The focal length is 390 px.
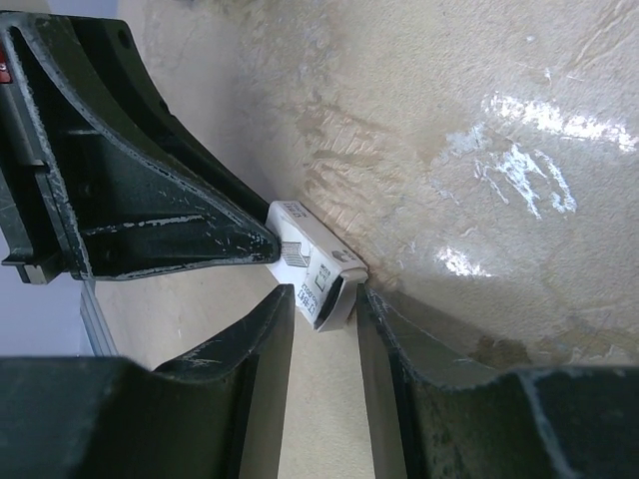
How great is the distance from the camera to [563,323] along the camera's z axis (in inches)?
4.14

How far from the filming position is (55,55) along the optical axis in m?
0.127

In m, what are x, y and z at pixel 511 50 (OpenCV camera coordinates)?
(0.053, -0.057, 0.113)

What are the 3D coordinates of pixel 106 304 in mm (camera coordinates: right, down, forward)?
(-286, 77, 503)

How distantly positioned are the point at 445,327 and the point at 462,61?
0.285 feet

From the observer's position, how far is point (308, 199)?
18.5 cm

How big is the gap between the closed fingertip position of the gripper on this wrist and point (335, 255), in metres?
0.017

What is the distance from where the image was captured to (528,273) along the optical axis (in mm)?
112

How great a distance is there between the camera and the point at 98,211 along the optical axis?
6.32 inches

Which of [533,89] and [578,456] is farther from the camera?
[533,89]

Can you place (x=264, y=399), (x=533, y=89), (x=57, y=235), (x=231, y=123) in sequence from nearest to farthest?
(x=264, y=399), (x=533, y=89), (x=57, y=235), (x=231, y=123)

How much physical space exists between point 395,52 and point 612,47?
0.229ft

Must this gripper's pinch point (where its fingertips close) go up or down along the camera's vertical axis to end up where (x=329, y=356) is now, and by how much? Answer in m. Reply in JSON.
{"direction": "down", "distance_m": 0.032}

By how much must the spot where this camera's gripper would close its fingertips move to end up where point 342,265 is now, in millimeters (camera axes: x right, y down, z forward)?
(7, -10, 3)

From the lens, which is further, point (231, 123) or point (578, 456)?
point (231, 123)

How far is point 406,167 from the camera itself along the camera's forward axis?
0.142 metres

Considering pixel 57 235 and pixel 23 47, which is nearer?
pixel 23 47

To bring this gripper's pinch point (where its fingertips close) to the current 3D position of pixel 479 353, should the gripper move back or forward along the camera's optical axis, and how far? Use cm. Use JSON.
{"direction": "back", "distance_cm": 2.6}

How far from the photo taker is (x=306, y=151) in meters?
0.186

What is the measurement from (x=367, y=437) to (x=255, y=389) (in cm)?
10.8

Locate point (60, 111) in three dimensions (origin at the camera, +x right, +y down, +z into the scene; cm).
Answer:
(-9.6, -4.8, 14.0)

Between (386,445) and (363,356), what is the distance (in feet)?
0.154

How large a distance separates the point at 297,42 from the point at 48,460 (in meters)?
0.195

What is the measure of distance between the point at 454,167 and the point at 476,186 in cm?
1.0

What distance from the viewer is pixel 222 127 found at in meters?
0.248

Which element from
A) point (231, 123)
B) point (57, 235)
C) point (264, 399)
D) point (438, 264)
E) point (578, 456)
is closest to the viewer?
point (578, 456)

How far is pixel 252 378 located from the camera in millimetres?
71
